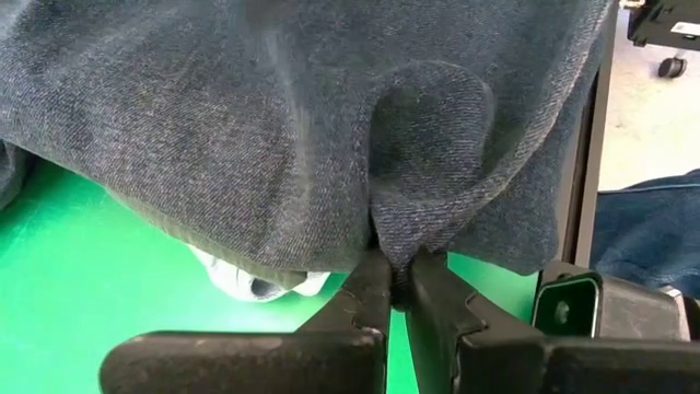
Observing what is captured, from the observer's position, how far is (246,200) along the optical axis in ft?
0.40

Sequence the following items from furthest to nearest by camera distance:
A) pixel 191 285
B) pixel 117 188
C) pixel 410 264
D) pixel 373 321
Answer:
pixel 191 285
pixel 117 188
pixel 410 264
pixel 373 321

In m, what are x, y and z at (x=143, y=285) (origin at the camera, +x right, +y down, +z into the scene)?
(-0.109, 0.044, 0.182)

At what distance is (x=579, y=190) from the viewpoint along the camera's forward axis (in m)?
0.19

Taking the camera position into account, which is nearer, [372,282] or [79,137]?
[372,282]

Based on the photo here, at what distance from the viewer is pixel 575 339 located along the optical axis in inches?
1.35

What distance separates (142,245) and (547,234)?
19.4 cm

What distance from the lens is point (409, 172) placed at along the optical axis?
0.12 meters

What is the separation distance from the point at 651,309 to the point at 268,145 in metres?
0.14

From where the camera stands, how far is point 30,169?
0.695ft

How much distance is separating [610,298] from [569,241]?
0.07m

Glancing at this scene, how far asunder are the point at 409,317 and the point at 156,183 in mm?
98

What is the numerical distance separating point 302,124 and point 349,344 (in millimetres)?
102

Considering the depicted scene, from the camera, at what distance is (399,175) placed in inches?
4.66

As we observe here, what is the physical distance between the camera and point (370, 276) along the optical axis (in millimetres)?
82

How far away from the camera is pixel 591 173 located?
0.19m

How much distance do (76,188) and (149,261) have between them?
0.237ft

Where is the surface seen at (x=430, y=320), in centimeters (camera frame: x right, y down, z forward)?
(1.6, 2.4, 7.1)

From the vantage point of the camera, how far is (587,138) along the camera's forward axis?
0.643 feet

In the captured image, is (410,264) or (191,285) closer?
(410,264)

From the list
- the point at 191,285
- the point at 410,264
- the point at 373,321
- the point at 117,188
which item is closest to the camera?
the point at 373,321

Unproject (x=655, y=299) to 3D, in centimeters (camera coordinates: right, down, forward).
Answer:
(9.7, 3.1, 11.2)

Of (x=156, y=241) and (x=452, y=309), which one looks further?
(x=156, y=241)
